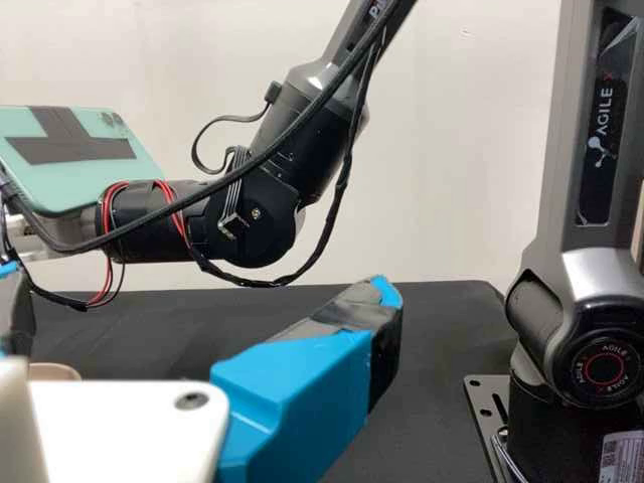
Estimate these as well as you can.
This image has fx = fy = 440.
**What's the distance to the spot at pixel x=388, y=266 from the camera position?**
Roughly 0.743 m

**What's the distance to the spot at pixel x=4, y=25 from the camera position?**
Roughly 0.694 m

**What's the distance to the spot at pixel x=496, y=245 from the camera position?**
Roughly 0.721 m

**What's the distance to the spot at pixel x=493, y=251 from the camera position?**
Roughly 0.724 m

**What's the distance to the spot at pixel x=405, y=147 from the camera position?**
Roughly 0.694 m

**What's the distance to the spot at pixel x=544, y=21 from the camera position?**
Roughly 0.632 m

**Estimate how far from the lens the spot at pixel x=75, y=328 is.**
Roughly 0.671 m

